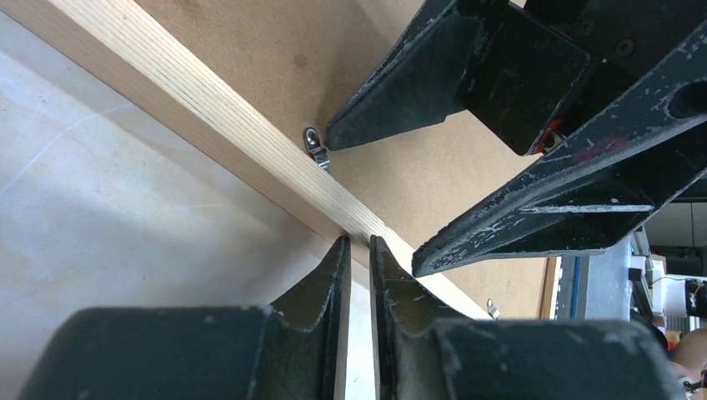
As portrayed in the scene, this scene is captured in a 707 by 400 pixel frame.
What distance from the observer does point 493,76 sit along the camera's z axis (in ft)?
0.522

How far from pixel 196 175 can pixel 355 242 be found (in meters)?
0.064

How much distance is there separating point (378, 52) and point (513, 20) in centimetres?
6.0

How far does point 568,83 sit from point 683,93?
5.2cm

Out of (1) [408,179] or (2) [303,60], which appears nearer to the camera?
(2) [303,60]

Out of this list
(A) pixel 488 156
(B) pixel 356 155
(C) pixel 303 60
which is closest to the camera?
(C) pixel 303 60

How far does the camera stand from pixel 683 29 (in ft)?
0.336

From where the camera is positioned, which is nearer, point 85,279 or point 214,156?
point 85,279

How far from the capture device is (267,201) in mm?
136

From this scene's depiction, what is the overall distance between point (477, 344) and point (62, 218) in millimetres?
105

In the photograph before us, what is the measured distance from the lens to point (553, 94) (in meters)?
0.139

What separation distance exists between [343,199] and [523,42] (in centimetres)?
9.5

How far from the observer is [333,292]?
0.094 meters

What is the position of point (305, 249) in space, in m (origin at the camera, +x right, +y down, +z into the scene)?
(-0.022, 0.021, 0.150)

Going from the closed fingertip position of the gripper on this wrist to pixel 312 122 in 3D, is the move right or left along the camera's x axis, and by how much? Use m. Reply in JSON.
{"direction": "left", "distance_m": 0.019}

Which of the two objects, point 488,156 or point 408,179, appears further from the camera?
point 488,156

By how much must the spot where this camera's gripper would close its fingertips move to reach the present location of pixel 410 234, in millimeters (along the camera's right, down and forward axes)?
(27, -1, 41)

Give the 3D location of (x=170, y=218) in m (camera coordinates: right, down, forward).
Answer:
(-0.059, 0.006, 0.111)

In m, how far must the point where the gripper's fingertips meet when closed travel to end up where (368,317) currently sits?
0.047

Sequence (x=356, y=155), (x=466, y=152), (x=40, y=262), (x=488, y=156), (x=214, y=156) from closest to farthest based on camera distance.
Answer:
(x=40, y=262) < (x=214, y=156) < (x=356, y=155) < (x=466, y=152) < (x=488, y=156)

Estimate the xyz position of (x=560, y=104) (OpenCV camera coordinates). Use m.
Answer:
(0.078, -0.037, 0.138)

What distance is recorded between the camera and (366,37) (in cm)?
16.6

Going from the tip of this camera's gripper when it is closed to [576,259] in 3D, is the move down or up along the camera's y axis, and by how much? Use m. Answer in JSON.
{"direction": "down", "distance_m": 0.063}

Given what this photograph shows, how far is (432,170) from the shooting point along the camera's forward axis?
0.683 feet

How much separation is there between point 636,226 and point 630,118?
0.050 meters

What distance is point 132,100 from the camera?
0.102 meters

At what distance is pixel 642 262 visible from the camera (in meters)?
0.907
